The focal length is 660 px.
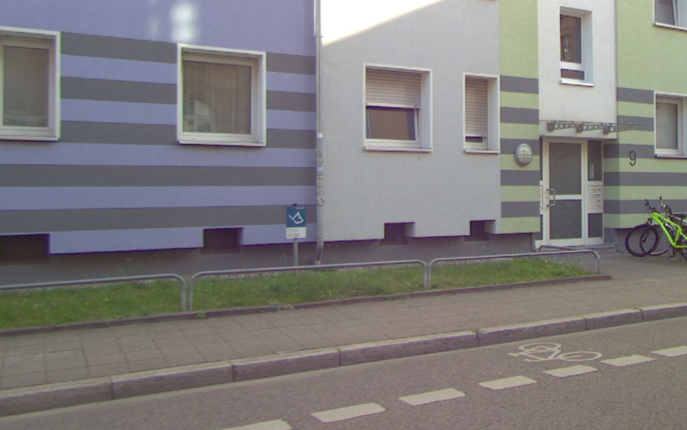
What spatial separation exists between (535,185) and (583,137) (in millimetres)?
1850

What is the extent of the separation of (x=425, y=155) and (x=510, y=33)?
2.86m

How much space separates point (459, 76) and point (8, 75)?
6862 mm

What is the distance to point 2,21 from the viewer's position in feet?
28.5

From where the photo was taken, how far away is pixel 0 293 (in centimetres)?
825

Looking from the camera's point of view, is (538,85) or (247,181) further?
(538,85)

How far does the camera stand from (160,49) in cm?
941

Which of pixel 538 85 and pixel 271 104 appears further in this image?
pixel 538 85

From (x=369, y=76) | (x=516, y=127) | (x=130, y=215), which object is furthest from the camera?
(x=516, y=127)

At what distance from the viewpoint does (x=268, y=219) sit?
10.1 meters

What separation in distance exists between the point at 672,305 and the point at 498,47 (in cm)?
558

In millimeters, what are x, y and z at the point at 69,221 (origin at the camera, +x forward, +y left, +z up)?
(9078, 3555, -65)

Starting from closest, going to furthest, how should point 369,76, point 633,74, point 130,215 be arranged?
point 130,215, point 369,76, point 633,74

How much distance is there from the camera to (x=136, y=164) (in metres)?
9.35

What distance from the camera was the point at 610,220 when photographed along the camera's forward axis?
13085 mm

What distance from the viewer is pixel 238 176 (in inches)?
390

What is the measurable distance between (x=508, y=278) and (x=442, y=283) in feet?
3.43

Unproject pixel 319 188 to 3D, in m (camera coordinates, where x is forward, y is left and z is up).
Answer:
(10.44, 0.35, 0.41)

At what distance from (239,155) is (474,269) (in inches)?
154

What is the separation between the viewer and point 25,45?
30.0 feet

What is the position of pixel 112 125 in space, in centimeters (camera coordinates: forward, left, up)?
(926, 310, 117)

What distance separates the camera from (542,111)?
1219cm

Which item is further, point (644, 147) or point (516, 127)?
point (644, 147)
